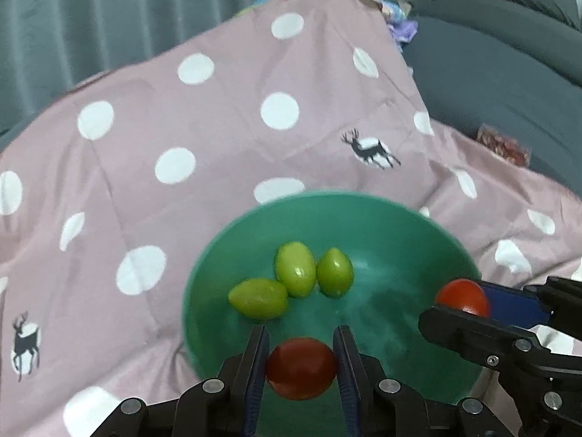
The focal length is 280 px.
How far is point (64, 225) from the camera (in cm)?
32.5
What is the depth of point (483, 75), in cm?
43.5
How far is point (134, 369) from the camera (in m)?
0.182
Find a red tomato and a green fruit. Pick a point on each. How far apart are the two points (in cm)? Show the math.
Red tomato: pixel (302, 365), depth ≈ 10.1 cm
Green fruit: pixel (295, 265), depth ≈ 24.2 cm
Gap in the image plane ≈ 3.7 cm
Depth gap = 24.2 − 10.1 = 14.1 cm
Distance = √(gap in the image plane² + depth gap²) = √(3.7² + 14.1²) = 14.6 cm
